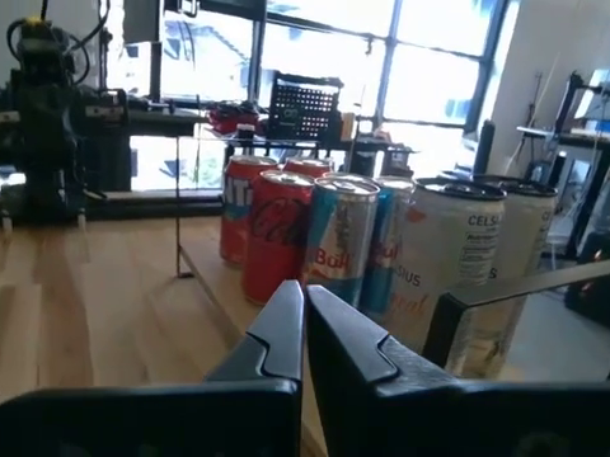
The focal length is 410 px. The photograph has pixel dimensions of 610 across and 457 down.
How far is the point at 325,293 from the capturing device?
0.311ft

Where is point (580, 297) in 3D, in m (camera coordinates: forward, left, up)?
(2.699, -1.719, -0.435)

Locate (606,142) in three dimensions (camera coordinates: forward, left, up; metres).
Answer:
(3.026, -2.104, 0.601)

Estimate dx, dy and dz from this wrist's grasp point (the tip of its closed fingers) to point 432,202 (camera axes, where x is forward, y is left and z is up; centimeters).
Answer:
(14.1, -7.3, 3.4)

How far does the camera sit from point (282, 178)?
1.271 ft

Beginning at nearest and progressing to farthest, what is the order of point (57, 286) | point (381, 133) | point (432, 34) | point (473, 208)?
point (473, 208) < point (57, 286) < point (381, 133) < point (432, 34)

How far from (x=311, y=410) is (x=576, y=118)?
12.386 feet

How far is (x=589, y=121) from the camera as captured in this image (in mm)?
3240

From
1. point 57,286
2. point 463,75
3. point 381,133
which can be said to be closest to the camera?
point 57,286

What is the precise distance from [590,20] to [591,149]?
259.1 centimetres

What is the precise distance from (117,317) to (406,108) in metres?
4.806

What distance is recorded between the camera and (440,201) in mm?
249

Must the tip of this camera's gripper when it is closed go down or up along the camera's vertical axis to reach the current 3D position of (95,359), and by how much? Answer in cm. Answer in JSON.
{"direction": "down", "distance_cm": 10.1}

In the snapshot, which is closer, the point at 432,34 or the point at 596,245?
the point at 596,245

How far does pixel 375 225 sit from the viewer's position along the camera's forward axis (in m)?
0.357

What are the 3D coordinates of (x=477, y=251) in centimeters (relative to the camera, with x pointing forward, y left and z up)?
(25.1, -10.1, -1.4)

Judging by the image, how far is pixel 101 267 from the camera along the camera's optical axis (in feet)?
1.739

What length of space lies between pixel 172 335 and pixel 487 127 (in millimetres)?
5088

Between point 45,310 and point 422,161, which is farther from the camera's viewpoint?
point 422,161

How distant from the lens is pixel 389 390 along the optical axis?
5.6 cm

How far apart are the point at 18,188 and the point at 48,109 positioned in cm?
30.5

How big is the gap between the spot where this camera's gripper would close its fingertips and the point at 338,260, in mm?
228

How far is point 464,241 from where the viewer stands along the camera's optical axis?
24.7 centimetres

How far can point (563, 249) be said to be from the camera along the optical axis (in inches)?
131.17

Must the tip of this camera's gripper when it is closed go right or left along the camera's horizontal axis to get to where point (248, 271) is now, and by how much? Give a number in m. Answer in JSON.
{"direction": "left", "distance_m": 0.058}

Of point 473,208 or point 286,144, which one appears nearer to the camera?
point 473,208

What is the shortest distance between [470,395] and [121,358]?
392 mm
